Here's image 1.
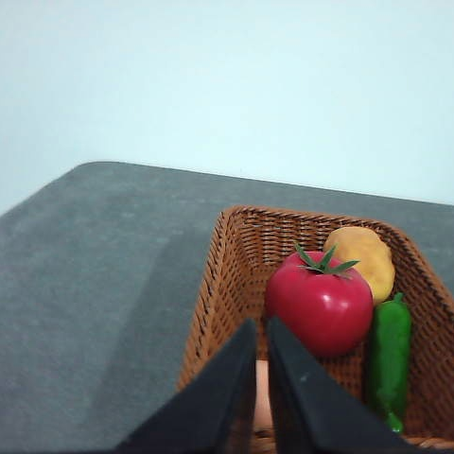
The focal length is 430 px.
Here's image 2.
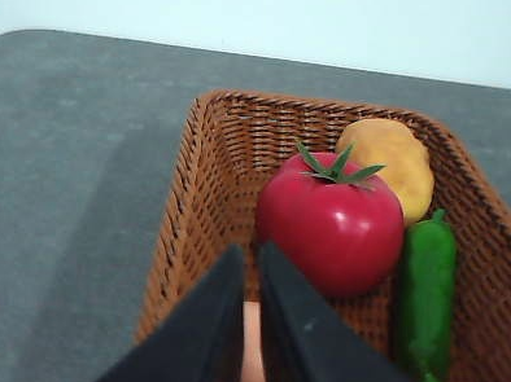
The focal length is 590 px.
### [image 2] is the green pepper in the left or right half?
right

